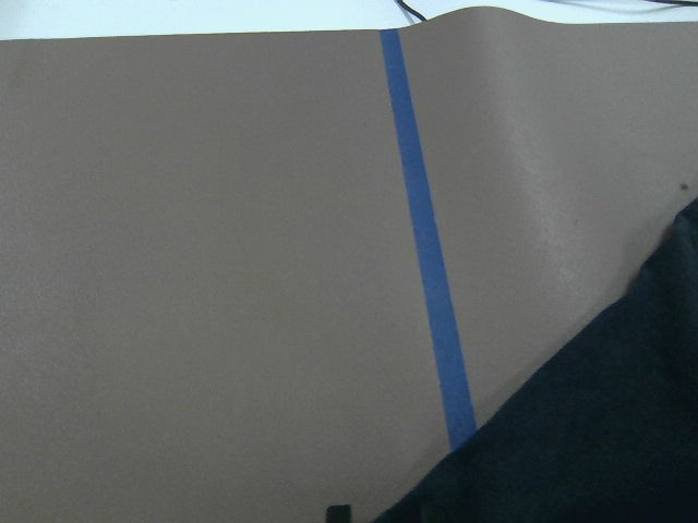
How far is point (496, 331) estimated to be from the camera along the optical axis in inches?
7.53

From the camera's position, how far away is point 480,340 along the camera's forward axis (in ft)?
0.62

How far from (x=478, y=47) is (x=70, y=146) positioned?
8.21 inches

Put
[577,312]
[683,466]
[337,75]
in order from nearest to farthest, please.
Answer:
[683,466], [577,312], [337,75]

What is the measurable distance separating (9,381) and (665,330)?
239 mm

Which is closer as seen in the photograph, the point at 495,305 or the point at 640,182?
the point at 495,305

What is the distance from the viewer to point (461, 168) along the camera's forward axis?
0.23 metres

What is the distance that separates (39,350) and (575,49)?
0.29 metres

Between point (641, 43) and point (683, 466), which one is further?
point (641, 43)

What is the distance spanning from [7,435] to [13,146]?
5.23 inches

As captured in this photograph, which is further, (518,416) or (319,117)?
(319,117)

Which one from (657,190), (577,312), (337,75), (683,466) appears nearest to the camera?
(683,466)

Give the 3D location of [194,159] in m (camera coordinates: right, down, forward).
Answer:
(-0.070, -0.047, 0.229)

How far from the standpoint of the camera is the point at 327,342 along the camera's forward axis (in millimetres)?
188

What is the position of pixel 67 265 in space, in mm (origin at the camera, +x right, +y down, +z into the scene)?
(-112, 0, 201)

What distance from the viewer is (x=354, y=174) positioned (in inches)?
8.94

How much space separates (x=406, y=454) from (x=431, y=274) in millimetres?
70

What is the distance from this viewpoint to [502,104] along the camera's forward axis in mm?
251

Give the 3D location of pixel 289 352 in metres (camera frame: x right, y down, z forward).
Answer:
(-0.022, 0.032, 0.185)

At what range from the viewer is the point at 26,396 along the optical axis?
0.576 feet

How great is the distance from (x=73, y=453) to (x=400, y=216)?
149mm

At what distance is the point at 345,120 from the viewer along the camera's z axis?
24.3 cm

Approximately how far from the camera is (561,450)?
16.6cm
